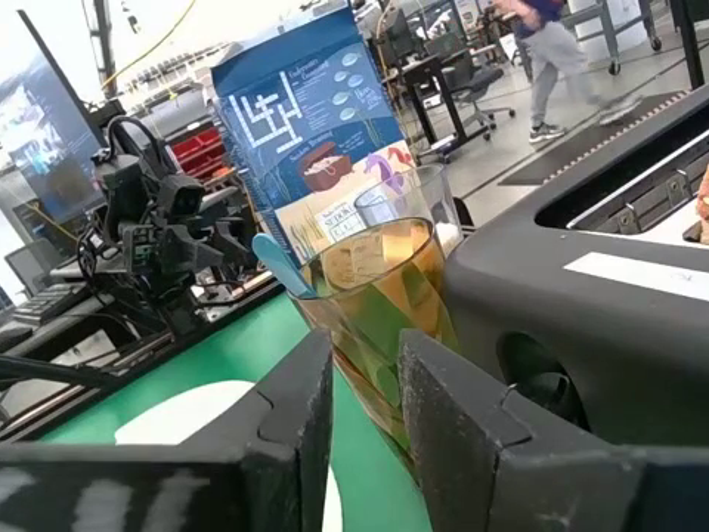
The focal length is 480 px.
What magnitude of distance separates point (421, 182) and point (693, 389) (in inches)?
16.79

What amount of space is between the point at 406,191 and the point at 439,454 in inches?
18.33

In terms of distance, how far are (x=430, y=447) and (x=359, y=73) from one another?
47.8 centimetres

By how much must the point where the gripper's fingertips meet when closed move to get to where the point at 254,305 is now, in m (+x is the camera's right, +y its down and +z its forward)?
(-0.177, 0.049, 0.712)

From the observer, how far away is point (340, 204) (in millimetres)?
545

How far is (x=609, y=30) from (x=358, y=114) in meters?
4.695

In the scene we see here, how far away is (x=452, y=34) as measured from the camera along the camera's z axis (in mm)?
4114

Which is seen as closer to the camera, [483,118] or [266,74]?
[266,74]

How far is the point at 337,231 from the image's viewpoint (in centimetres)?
55.2

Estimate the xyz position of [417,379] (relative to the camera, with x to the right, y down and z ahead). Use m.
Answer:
(0.012, 0.021, 0.092)

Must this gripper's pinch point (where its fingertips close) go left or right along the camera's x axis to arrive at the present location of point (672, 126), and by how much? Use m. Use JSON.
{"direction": "right", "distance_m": 0.151}

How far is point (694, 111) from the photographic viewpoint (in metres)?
0.247

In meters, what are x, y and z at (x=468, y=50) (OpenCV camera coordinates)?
(0.973, -1.849, 4.175)

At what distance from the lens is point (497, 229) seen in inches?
7.75

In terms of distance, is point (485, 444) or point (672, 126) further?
point (672, 126)

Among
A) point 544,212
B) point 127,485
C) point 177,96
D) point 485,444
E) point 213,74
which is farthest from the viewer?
point 177,96

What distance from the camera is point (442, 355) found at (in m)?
0.090

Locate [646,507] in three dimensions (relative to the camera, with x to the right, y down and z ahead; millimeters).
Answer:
(23, 19, 39)

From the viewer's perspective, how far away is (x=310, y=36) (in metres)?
0.489

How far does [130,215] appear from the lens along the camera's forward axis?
60.7 cm

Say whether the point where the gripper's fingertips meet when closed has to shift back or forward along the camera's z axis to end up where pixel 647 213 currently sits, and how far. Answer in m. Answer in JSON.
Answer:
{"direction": "forward", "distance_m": 0.111}

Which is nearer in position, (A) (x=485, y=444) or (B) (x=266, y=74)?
(A) (x=485, y=444)

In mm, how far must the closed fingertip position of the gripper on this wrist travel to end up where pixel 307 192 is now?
445

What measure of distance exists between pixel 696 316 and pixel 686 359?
1.0cm

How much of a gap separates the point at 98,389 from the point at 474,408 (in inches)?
32.89

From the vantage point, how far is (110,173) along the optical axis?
1.888 ft

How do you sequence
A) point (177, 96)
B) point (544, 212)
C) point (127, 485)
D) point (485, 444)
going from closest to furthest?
point (127, 485)
point (485, 444)
point (544, 212)
point (177, 96)
